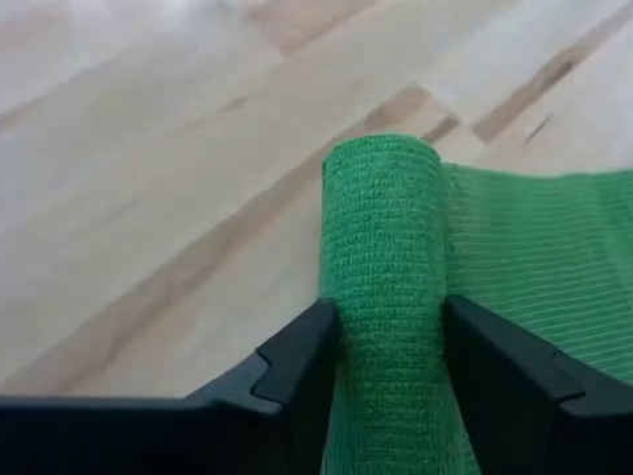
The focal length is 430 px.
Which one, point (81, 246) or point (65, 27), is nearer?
point (81, 246)

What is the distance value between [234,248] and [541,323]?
0.112m

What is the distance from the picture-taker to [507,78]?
0.191m

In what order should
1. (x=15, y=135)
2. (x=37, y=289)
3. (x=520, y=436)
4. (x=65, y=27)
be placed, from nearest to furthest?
(x=520, y=436) → (x=37, y=289) → (x=15, y=135) → (x=65, y=27)

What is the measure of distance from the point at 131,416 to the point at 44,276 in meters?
0.135

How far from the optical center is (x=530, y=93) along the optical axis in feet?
0.621

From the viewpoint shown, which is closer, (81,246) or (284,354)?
(284,354)

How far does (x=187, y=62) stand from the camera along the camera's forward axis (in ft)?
0.604

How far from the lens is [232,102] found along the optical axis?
0.178m

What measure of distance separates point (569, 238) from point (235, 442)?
0.161m

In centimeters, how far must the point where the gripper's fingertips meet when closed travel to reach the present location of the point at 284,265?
5.4

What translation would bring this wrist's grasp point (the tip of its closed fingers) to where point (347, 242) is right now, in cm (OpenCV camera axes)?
(-0.9, -1.9, 0.4)

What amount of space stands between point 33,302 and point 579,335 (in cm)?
18.5

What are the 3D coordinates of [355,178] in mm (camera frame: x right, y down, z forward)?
(11, -16, 119)

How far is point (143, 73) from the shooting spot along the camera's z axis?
0.594 feet

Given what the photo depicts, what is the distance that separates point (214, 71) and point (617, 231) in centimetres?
17.8

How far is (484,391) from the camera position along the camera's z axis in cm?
7.7

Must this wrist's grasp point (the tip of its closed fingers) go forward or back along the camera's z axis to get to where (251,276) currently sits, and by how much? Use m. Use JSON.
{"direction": "forward", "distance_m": 0.043}

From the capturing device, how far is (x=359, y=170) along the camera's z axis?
4.70 inches

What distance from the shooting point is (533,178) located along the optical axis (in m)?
0.171

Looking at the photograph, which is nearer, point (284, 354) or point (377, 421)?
point (284, 354)

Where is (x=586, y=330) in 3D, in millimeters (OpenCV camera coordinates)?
(96, 33, 145)

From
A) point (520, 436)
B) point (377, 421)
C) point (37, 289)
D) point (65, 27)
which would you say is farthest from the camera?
point (65, 27)

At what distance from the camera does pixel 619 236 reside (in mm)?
162

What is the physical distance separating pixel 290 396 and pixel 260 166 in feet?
0.392

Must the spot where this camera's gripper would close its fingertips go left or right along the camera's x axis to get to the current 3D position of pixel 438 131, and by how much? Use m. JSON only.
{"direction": "right", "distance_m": 0.034}

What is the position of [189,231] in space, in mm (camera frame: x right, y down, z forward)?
(-45, -2, 156)
